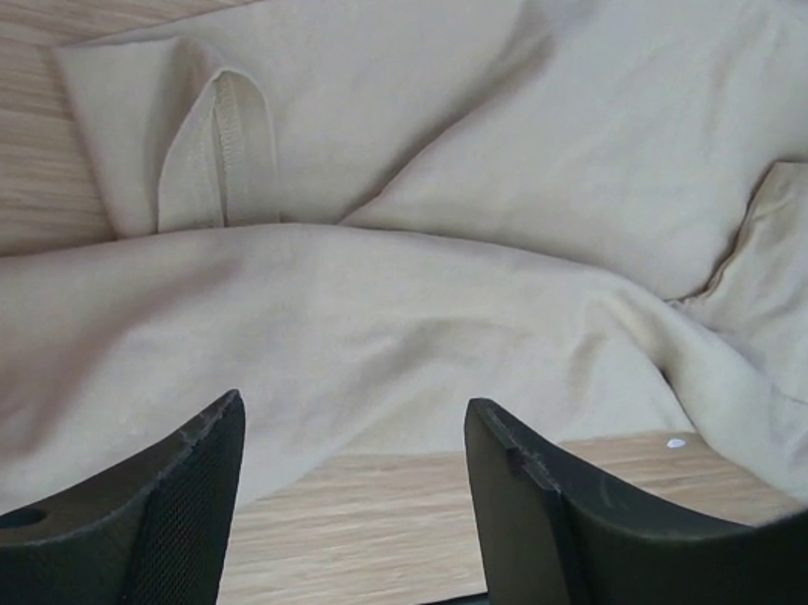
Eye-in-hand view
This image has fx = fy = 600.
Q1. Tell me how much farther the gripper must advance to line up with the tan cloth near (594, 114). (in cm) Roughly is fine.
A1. 20 centimeters

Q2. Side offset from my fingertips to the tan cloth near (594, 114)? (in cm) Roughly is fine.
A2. 12 centimeters right

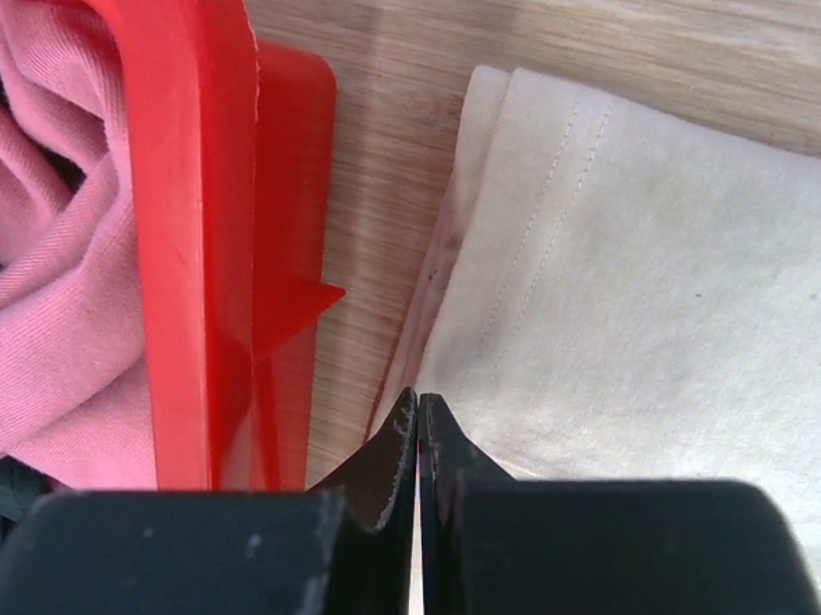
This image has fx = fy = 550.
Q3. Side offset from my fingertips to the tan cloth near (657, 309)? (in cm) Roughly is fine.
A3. 6 centimeters right

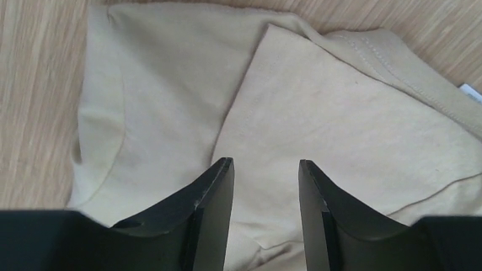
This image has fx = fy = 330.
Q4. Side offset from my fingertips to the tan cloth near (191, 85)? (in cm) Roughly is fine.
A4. 5 centimeters left

